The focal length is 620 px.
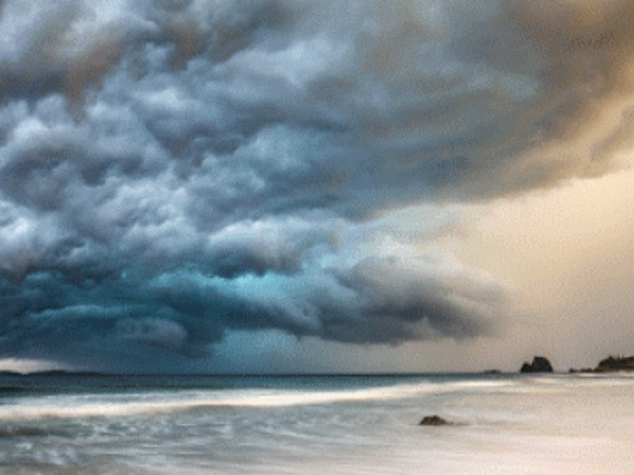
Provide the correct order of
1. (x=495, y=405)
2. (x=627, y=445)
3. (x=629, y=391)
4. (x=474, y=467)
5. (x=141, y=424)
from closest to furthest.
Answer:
(x=474, y=467) → (x=627, y=445) → (x=141, y=424) → (x=495, y=405) → (x=629, y=391)

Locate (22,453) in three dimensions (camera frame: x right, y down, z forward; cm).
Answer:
(-658, 483, 1341)

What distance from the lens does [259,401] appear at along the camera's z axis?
111 feet

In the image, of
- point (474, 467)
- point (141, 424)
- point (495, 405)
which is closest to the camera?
point (474, 467)

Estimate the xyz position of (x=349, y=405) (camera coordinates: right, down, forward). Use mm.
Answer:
(1444, 7878, 29069)

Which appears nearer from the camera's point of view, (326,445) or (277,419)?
(326,445)

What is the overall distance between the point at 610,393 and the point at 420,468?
29019 mm

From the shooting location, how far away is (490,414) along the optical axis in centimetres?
2198

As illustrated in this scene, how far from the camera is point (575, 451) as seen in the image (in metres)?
11.8

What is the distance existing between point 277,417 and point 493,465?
13.2 m

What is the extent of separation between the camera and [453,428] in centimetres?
1702

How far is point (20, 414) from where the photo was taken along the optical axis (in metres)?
25.9

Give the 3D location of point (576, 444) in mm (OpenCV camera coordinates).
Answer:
(5180, 4183, 12892)

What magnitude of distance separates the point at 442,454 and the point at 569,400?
19916mm

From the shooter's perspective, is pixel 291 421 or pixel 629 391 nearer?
pixel 291 421

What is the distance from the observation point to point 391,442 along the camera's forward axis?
14.1m

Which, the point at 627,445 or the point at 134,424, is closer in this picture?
the point at 627,445

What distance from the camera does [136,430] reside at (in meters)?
18.8

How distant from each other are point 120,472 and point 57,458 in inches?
109

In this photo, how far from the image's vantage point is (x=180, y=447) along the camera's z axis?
1411 cm

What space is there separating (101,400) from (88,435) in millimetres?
20371

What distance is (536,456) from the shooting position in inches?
447

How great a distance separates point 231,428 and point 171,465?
7735 mm
